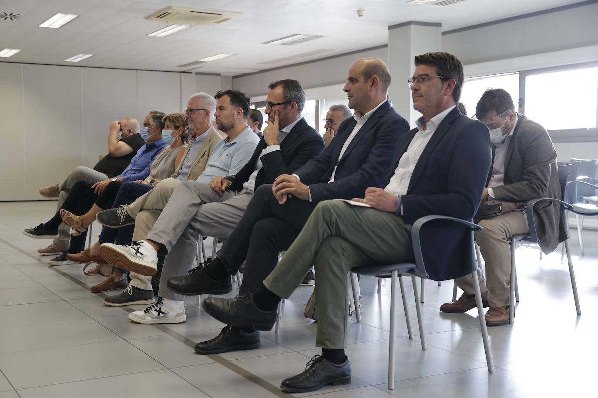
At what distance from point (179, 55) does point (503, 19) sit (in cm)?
628

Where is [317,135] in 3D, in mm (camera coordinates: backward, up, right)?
(-3049, 333, 94)

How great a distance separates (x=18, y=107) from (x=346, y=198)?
462 inches

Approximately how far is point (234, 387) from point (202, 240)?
6.29ft

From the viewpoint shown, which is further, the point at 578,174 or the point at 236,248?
the point at 578,174

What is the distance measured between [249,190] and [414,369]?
4.41ft

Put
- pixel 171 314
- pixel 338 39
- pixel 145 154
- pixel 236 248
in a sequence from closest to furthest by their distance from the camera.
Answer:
pixel 236 248
pixel 171 314
pixel 145 154
pixel 338 39

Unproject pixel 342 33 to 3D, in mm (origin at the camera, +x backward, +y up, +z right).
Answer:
(-9211, 2619, 683)

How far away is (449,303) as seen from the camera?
347 centimetres

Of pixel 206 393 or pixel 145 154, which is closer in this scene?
pixel 206 393

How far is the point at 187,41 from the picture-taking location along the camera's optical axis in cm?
999

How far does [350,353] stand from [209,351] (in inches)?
23.8

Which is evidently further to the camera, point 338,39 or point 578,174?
point 338,39

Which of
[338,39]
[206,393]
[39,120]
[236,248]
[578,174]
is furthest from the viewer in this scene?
[39,120]

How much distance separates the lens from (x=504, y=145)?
3334 millimetres

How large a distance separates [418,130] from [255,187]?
3.27ft

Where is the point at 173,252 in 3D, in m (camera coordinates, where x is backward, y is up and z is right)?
(-3.04, -0.28, -0.66)

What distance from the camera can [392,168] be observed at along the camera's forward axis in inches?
99.0

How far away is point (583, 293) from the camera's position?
3.82 m

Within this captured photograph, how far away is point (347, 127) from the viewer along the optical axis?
2.93m

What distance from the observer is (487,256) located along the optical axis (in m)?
3.13

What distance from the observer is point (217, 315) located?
2316mm

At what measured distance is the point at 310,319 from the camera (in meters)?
3.16
